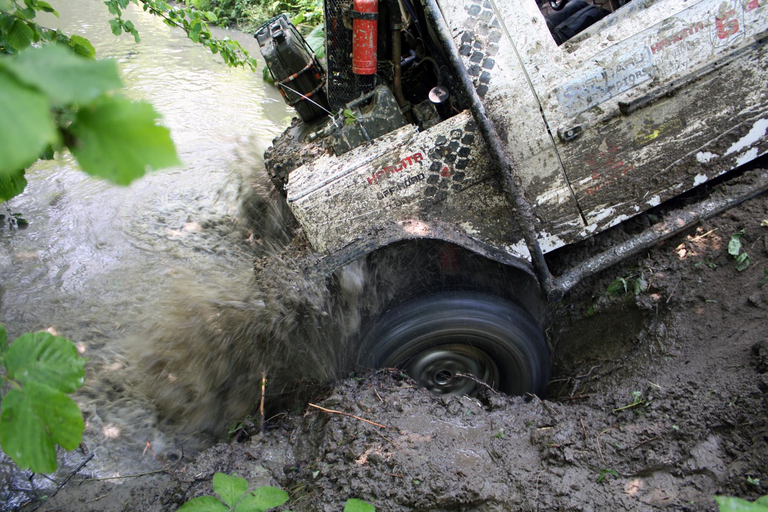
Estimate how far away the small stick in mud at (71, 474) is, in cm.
252.3
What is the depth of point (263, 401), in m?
2.71
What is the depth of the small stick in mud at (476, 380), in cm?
279.9
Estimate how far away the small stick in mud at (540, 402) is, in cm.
254.9
